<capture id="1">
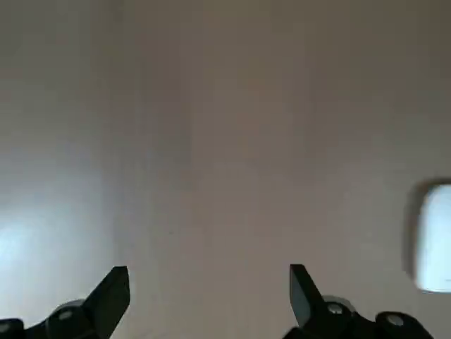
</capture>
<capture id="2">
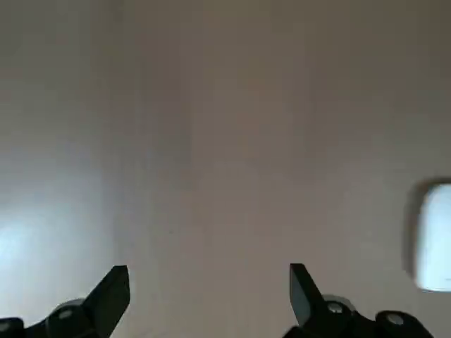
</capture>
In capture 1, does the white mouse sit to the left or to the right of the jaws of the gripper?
Right

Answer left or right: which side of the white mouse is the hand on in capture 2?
Left

